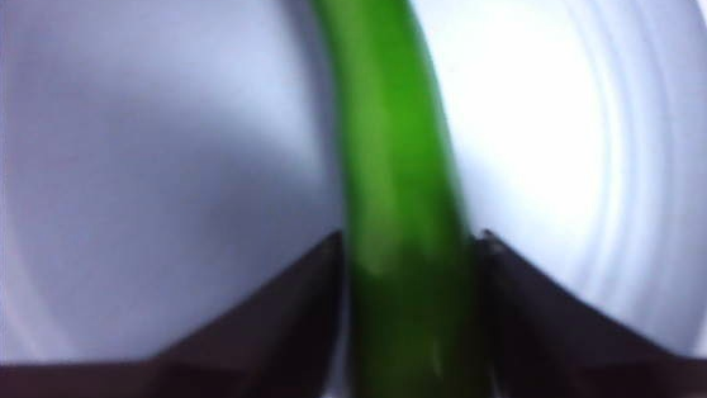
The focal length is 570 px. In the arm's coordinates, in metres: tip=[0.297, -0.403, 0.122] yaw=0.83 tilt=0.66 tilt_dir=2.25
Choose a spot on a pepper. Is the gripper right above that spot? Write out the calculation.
Pepper: at (389, 146)
Where the gripper would land: (412, 250)
Gap right in the image ≈ -0.007 m
Gap up in the image ≈ 0.021 m
Image right, in the arm's axes = (cos(yaw), sin(yaw)) = (cos(0.83), sin(0.83)) = (0.675, 0.738)
Image up, in the arm's axes = (-sin(yaw), cos(yaw)) = (-0.738, 0.675)
Move = gap right * image right + gap up * image up = -0.007 * (0.675, 0.738) + 0.021 * (-0.738, 0.675) = (-0.020, 0.009) m
New position = tip + move = (0.297, -0.403) + (-0.020, 0.009) = (0.277, -0.394) m
Distance to move = sqrt((-0.020)^2 + 0.009^2) = 0.022 m
Lined up (within 0.02 m)? 0.022 >= 0.02, so no
